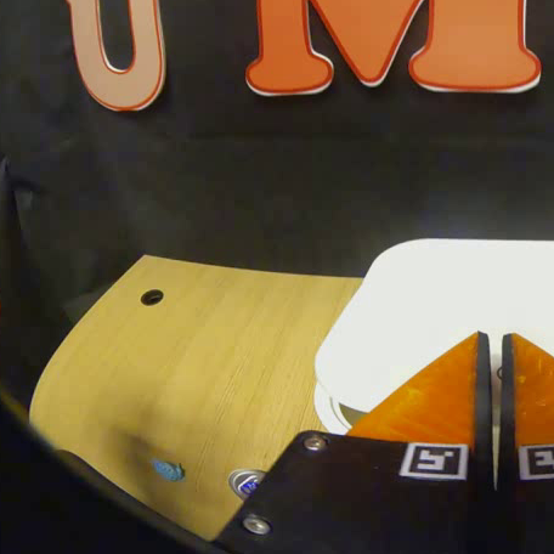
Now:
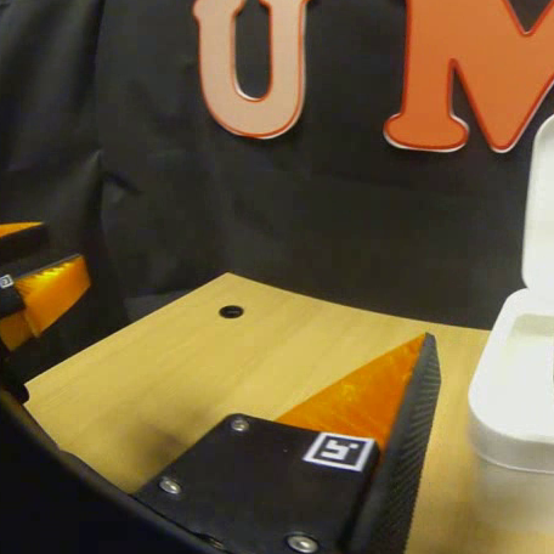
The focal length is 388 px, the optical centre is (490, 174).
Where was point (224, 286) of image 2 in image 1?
[142, 270]
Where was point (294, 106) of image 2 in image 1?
[158, 69]
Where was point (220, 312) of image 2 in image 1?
[142, 300]
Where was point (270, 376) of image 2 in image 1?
[197, 359]
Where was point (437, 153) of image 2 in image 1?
[306, 96]
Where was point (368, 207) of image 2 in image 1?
[250, 165]
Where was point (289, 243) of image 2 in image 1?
[189, 215]
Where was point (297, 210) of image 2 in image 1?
[186, 180]
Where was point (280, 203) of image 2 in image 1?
[170, 175]
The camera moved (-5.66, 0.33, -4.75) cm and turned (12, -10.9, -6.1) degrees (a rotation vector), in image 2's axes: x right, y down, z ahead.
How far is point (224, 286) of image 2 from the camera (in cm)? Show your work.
Same point in image 1: (142, 270)
Lens distortion: too large to triangulate
Depth by eye ≈ 62.3 cm
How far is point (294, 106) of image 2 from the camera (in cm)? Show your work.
Same point in image 1: (158, 69)
Lens distortion: too large to triangulate
Depth by eye ≈ 51.3 cm
